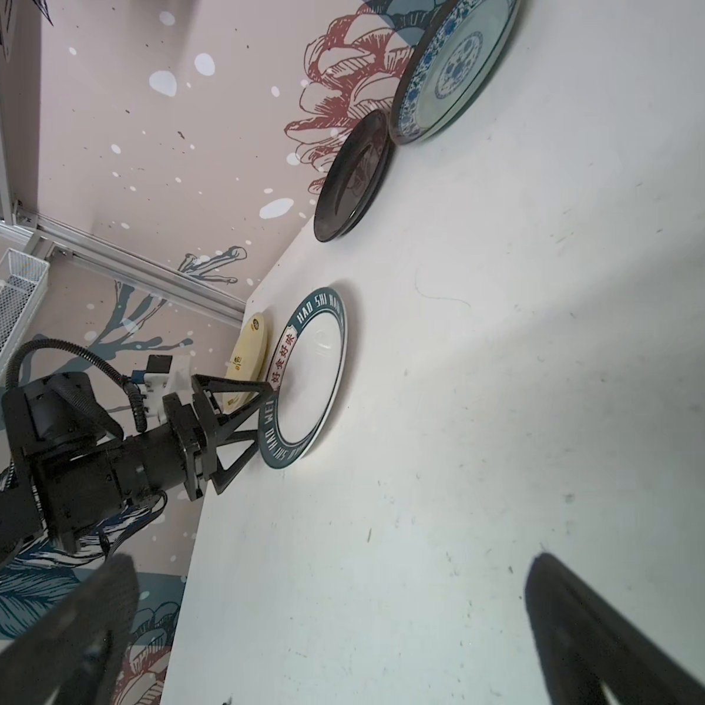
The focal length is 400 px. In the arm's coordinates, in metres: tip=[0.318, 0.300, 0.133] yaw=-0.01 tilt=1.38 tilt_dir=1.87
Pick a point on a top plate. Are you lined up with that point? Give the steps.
Top plate: at (461, 42)
Spot straight below the gripper: (610, 621)
Offset right in the image ≈ 0.078 m (measured parallel to the ground, though from here the point appears left of the landing spot)
Offset up in the image ≈ 0.404 m
Image right, in the arm's axes = (cos(yaw), sin(yaw)) = (cos(-0.01), sin(-0.01)) = (1.000, -0.010)
Image up, in the arm's axes = (-sin(yaw), cos(yaw)) = (0.010, 1.000)
Move = offset right × image right + offset up × image up = 0.078 × (1.000, -0.010) + 0.404 × (0.010, 1.000) = (0.082, 0.403) m
New position = tip + move = (0.318, 0.300) + (0.082, 0.403) = (0.400, 0.703) m
Length of the move = √(0.082² + 0.403²) = 0.411 m
Lined up (within 0.02 m)? 0.411 ≥ 0.02, so no
